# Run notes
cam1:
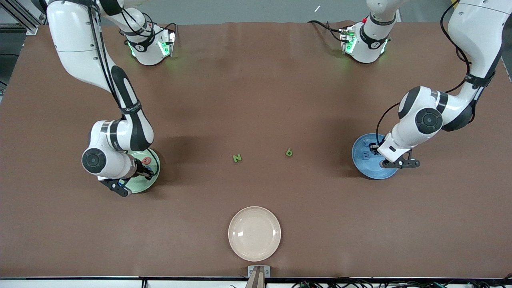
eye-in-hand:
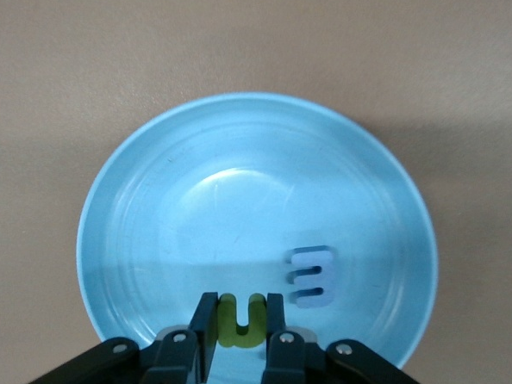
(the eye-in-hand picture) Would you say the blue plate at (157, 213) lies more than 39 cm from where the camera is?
no
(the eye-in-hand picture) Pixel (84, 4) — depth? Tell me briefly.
Maybe 19 cm.
